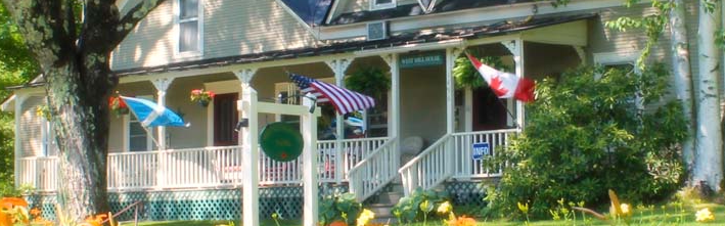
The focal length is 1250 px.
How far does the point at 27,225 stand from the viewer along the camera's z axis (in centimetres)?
362

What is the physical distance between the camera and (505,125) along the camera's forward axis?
2338 cm

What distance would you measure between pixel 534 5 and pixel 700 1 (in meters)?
3.41

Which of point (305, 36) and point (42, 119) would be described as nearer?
point (305, 36)

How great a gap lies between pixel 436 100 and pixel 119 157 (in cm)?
711

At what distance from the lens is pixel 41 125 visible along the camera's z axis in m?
31.5

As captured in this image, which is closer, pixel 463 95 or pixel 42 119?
pixel 463 95

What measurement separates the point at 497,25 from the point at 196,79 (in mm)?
9268

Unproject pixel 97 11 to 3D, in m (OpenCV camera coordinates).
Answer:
(-2.65, -1.02, 12.61)

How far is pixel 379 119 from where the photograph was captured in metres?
25.4

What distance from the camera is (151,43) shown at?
28737mm

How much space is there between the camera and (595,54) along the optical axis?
21512 millimetres

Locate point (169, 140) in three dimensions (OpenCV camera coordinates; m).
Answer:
(-4.48, 0.64, 29.16)

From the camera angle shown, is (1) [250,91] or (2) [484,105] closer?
(1) [250,91]

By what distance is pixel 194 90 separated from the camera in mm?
26620

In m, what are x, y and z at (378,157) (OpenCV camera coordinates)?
(0.29, 0.78, 21.74)

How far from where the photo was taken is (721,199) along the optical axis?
18.3 metres

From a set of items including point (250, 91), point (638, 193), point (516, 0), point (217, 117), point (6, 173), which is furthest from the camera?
point (6, 173)

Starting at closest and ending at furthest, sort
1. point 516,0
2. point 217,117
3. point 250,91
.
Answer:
point 250,91
point 516,0
point 217,117

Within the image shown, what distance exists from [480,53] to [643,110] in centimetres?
366

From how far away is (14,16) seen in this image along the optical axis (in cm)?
1266

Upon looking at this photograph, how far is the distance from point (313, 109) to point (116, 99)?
11.5 metres

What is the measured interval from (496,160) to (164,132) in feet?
30.7
